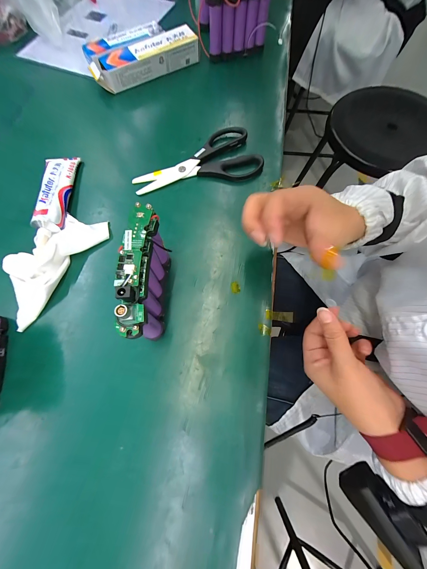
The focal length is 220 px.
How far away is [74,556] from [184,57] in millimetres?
680

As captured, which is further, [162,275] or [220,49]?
[220,49]

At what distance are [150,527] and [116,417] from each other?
0.309 feet

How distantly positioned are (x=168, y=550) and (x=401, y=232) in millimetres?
388

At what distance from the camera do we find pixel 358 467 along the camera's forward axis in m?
0.22

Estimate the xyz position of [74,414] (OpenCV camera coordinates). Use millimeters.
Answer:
(-140, 132, 227)

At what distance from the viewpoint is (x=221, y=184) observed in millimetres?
323

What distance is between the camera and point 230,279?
0.27 metres

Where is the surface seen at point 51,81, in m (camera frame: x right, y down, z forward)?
(-0.295, -0.371, 0.408)

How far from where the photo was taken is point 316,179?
1.13 m

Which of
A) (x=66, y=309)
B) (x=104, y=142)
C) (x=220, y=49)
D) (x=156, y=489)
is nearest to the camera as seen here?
(x=156, y=489)

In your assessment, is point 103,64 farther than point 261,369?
Yes

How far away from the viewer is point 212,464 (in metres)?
0.21

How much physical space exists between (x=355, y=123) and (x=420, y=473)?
698 mm

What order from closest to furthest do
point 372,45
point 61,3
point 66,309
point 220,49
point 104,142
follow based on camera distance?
1. point 66,309
2. point 104,142
3. point 220,49
4. point 61,3
5. point 372,45

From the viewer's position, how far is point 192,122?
37.7 cm

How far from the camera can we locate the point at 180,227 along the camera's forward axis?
0.986 ft

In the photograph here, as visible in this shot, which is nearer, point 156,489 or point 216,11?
point 156,489

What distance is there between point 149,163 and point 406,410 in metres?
0.42

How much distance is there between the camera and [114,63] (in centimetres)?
37.0

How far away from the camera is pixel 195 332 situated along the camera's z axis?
251 millimetres

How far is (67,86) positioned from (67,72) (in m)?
0.04

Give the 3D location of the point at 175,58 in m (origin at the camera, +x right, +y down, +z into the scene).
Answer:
(-0.068, -0.405, 0.400)
